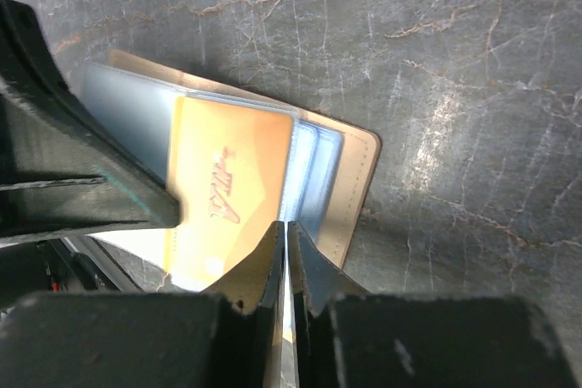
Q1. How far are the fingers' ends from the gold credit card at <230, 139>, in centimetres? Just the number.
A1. 4.5

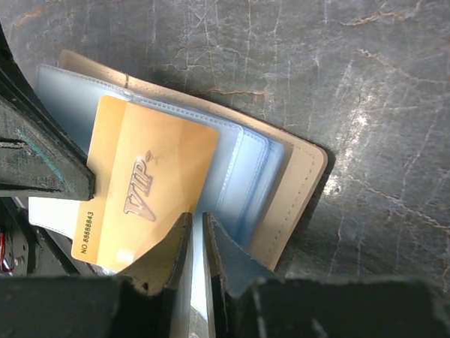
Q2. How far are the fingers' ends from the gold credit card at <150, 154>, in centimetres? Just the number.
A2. 3.7

